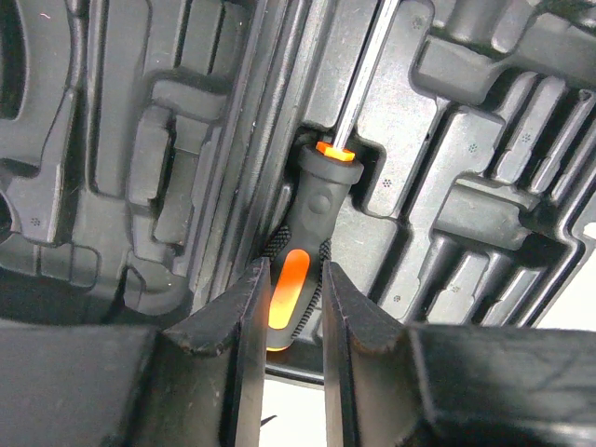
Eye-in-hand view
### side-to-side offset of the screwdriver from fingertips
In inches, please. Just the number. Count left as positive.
-0.1

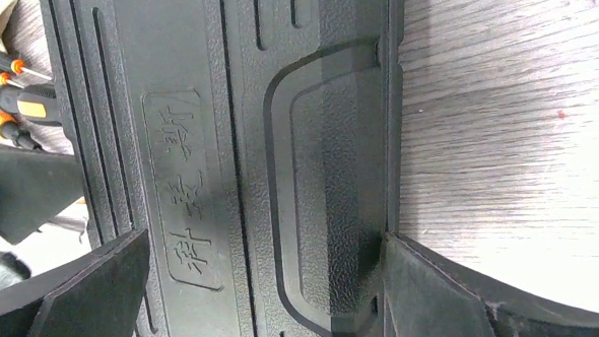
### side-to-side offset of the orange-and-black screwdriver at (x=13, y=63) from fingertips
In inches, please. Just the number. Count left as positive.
+8.0

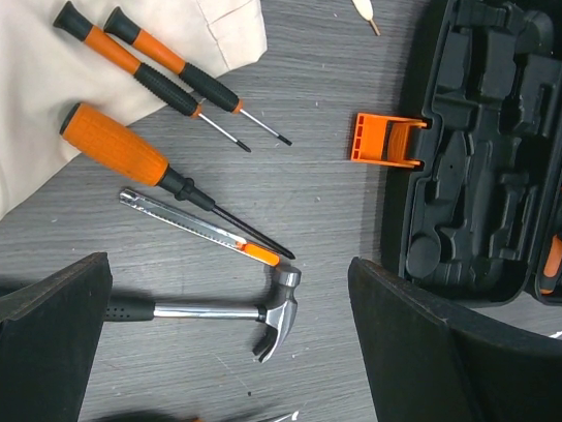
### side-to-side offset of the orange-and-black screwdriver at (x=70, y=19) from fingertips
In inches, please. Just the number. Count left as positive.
+3.4

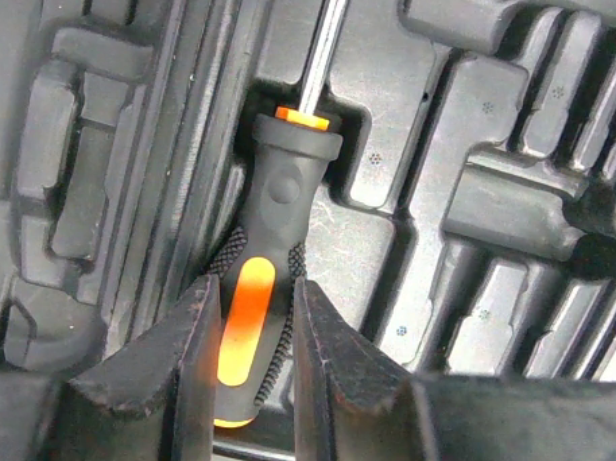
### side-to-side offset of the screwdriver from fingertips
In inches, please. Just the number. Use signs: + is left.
-0.1

